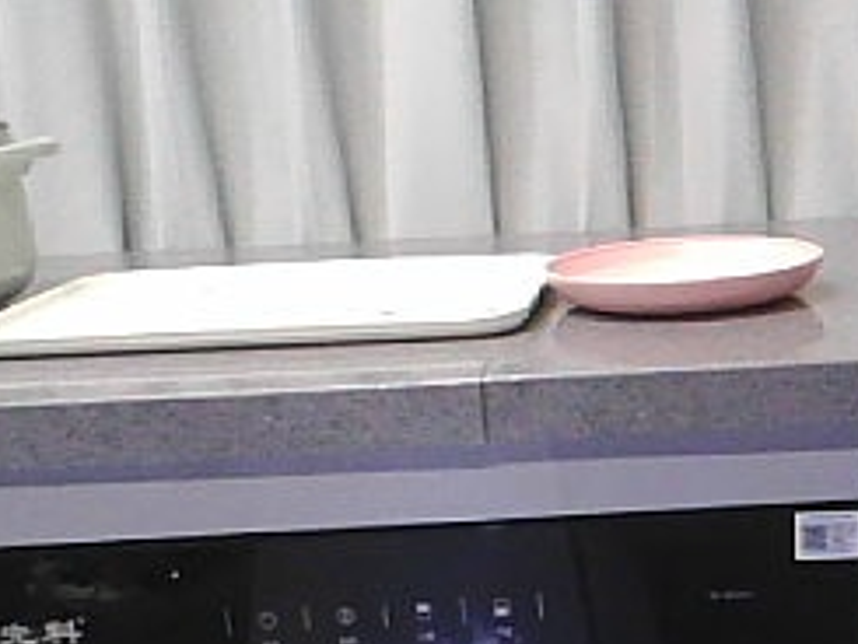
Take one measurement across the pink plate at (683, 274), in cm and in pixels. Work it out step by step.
Real size ≈ 19.5 cm
Edges: (551, 274), (814, 274)
Size in pixels = 814 - 551 = 263 px
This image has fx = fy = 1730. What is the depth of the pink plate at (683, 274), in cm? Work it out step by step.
Depth = focal length * real size / size in pixels = 1730 * 19.5 / 263 = 128.3 cm
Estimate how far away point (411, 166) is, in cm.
160.5
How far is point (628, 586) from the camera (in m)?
1.048
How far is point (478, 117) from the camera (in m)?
1.587
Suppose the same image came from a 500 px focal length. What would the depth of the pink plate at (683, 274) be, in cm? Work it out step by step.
Depth = focal length * real size / size in pixels = 500 * 19.5 / 263 = 37.1 cm
